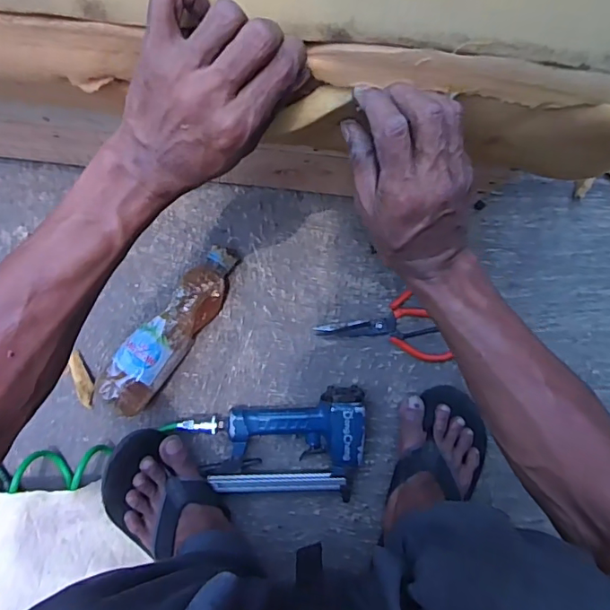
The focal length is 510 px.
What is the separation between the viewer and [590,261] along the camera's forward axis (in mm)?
715

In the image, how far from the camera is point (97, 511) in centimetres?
58.2

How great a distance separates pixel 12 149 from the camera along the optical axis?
585 millimetres

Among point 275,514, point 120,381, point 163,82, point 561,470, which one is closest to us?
point 163,82

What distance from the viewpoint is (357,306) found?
0.67 m

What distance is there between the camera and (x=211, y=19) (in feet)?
0.94

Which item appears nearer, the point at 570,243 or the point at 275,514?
the point at 275,514

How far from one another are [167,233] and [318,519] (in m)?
0.42

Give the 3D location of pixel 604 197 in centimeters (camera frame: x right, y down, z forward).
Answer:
(41.1, -14.7, 71.7)

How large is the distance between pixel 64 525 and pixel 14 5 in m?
0.53

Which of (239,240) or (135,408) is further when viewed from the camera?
(239,240)

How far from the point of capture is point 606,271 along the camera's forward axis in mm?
715

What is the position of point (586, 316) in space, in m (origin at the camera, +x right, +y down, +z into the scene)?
(0.385, 0.016, 0.711)

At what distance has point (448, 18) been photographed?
0.33 meters

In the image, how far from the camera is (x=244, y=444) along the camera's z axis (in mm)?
623

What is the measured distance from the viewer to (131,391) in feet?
1.92

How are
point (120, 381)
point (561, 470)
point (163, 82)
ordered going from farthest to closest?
point (120, 381), point (561, 470), point (163, 82)

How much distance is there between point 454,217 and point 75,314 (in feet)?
0.90

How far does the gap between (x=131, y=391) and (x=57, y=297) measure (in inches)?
11.31

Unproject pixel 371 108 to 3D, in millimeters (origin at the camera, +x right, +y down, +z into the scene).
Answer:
(44, -129, 337)

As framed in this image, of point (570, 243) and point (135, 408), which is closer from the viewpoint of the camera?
point (135, 408)

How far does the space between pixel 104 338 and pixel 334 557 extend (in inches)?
16.22

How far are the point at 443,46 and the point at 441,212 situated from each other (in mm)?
105
